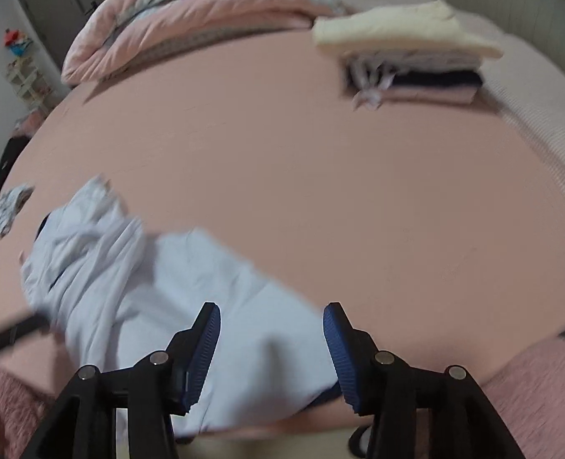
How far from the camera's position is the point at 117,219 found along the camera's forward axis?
26.1 cm

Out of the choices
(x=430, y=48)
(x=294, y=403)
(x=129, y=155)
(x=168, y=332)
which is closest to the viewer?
(x=294, y=403)

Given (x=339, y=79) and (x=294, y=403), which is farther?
(x=339, y=79)

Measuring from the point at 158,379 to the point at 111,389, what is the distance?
1.9 centimetres

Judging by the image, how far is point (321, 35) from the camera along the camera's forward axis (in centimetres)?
25.0

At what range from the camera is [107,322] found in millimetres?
176

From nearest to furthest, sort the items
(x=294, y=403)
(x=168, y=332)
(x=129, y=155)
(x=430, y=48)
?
(x=294, y=403)
(x=168, y=332)
(x=430, y=48)
(x=129, y=155)

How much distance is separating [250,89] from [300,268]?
0.317m

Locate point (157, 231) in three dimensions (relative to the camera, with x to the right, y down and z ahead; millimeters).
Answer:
(-133, 2, 252)

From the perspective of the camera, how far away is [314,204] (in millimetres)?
233

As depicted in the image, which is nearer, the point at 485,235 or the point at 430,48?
the point at 485,235

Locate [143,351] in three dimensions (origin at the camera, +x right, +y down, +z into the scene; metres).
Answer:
(-0.111, 0.097, 0.168)

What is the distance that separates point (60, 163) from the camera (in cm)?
42.6

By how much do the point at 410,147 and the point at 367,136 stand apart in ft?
0.167

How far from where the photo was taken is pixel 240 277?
19.7 centimetres

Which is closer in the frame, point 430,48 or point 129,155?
point 430,48

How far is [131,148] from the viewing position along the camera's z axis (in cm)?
35.7

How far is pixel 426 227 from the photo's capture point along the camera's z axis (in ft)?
0.658

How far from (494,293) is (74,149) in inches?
30.00

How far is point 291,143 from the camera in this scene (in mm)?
283

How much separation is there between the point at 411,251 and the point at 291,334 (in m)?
0.116

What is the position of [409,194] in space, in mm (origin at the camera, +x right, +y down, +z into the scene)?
(119, -34, 221)

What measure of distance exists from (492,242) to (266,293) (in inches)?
8.20
